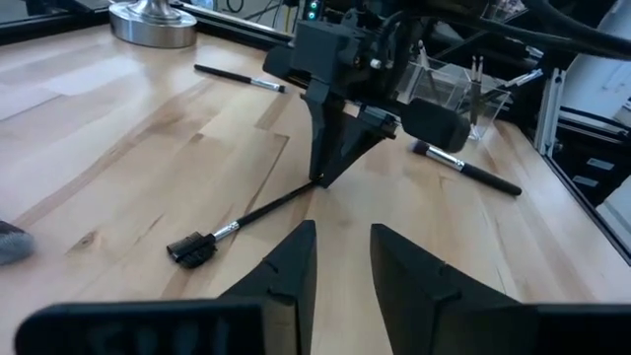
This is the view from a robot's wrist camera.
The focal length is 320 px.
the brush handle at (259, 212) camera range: 25 cm.
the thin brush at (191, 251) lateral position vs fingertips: 9 cm left.
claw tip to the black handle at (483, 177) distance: 34 cm.
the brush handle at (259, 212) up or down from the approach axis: Down.
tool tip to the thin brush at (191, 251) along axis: 8 cm.
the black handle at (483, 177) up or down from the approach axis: Down.
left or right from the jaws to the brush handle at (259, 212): Left.
